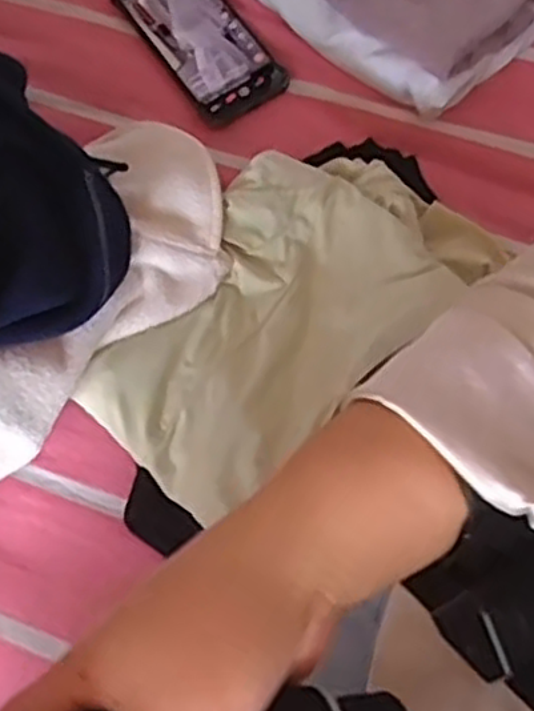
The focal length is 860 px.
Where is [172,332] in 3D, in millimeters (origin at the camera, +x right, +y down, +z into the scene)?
(-61, -16, 560)

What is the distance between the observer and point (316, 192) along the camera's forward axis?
57.7cm

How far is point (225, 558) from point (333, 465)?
0.04 metres

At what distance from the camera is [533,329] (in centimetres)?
29.7

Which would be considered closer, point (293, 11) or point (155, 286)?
point (155, 286)

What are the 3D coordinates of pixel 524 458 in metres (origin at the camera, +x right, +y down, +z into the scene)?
(0.083, 0.033, 0.283)

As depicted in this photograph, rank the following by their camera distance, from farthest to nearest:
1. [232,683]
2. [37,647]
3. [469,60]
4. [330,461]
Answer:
[469,60]
[37,647]
[330,461]
[232,683]

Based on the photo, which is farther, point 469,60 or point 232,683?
point 469,60

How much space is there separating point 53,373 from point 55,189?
4.33 inches

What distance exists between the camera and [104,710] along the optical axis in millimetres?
257

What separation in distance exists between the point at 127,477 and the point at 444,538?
0.33 m

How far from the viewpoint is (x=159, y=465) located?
0.53m

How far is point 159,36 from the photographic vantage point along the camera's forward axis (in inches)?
27.05

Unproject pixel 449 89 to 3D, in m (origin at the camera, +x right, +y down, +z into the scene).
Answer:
(0.137, -0.199, 0.630)

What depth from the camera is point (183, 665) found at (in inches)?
9.71

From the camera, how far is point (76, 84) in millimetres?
679

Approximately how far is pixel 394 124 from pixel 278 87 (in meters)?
0.10

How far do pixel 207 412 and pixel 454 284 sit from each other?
17.0 centimetres

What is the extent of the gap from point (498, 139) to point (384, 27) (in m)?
0.12

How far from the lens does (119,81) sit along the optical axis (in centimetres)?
67.7

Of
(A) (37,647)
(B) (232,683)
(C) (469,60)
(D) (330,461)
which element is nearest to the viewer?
(B) (232,683)

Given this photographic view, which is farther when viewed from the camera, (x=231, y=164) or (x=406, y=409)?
(x=231, y=164)

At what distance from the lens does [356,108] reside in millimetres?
670
